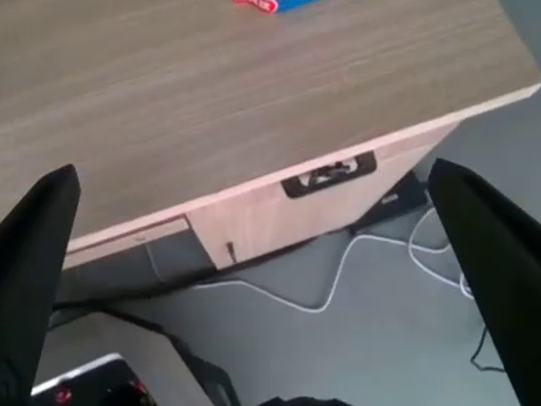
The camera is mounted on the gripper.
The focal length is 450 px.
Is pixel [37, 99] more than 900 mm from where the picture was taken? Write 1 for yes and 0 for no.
0
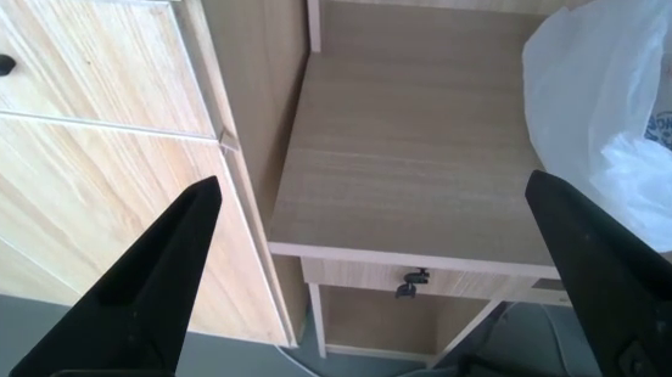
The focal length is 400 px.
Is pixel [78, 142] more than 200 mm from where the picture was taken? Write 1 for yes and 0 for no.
1
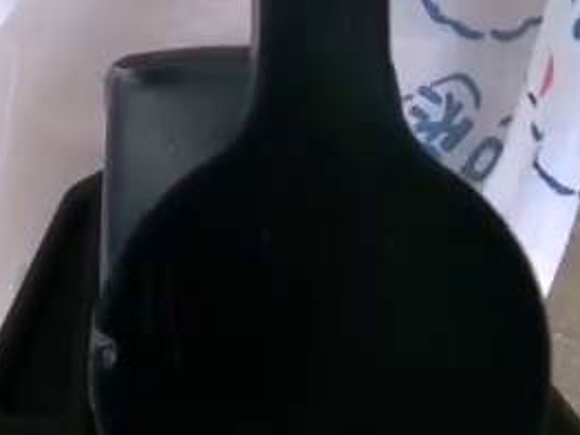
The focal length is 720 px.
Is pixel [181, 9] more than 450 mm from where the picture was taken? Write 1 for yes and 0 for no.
0
